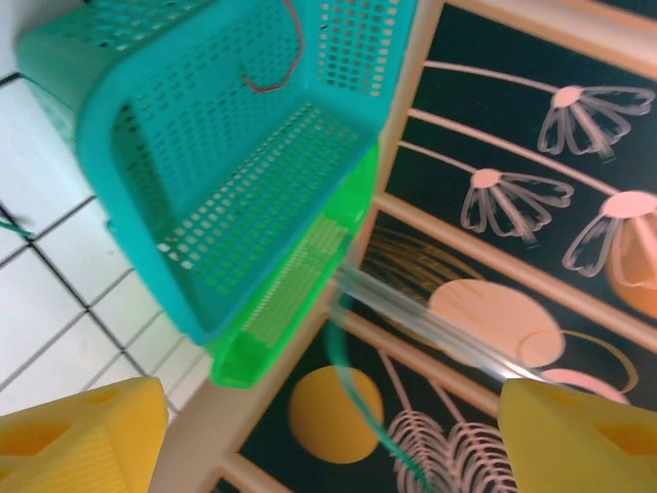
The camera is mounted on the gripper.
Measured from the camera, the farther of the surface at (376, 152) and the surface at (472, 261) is the surface at (472, 261).
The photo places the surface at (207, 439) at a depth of 0.710 metres.
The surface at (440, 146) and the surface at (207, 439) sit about 0.621 metres from each other.
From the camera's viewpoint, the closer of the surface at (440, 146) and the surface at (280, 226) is the surface at (280, 226).
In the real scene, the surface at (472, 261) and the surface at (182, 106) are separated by 0.539 metres, point to point.
